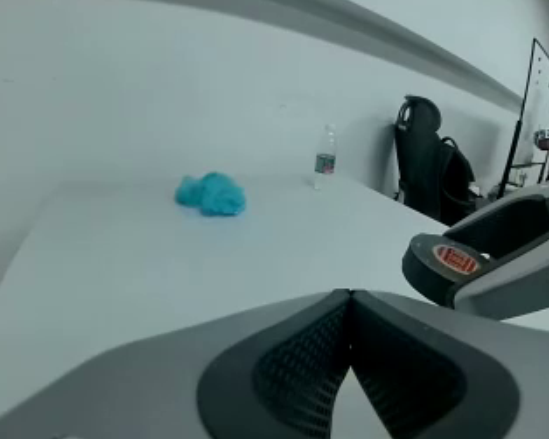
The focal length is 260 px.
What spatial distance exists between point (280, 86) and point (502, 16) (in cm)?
202.2

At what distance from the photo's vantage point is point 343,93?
1108 millimetres

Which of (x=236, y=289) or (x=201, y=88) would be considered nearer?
(x=236, y=289)

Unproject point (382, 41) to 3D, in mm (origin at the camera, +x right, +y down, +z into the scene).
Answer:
(503, -895, 1050)

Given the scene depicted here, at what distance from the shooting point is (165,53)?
78.2cm

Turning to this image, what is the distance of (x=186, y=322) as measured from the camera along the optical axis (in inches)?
14.78

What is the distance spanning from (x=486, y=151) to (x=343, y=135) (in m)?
1.93

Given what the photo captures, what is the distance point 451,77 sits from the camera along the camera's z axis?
53.81 inches

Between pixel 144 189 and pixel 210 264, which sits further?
pixel 144 189

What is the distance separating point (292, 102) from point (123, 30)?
678 mm

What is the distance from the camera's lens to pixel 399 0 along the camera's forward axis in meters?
0.85

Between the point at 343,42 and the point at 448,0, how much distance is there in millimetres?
772

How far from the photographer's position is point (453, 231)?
0.616ft

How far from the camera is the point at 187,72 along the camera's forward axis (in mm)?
837

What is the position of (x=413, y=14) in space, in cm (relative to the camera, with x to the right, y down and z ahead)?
(62.8, -99.0, 91.0)

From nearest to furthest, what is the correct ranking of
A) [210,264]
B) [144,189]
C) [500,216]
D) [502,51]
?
[500,216] → [210,264] → [144,189] → [502,51]

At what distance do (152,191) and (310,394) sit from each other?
779 mm

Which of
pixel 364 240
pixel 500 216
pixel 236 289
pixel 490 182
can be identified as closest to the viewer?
pixel 500 216

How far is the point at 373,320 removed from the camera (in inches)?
3.47

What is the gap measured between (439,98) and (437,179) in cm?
78.0

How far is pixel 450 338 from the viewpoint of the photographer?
6.4 cm

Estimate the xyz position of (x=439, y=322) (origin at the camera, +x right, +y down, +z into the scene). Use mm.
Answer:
(51, 36, 74)

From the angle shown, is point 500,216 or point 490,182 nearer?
point 500,216
